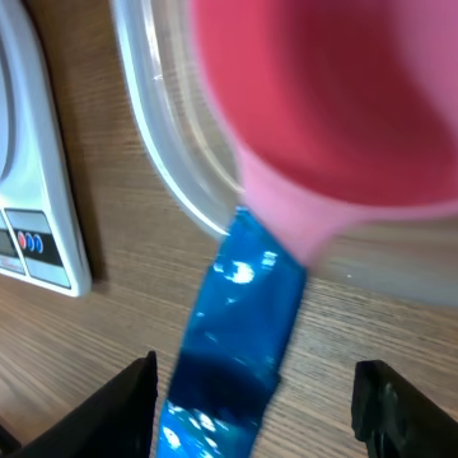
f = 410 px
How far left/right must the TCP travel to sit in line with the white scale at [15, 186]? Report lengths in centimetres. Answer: 16.3 to the left
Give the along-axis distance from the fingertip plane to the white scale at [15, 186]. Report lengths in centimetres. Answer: 18.3
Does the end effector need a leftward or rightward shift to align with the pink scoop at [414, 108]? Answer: right
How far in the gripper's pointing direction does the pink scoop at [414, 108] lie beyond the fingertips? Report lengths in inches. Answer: 2.1
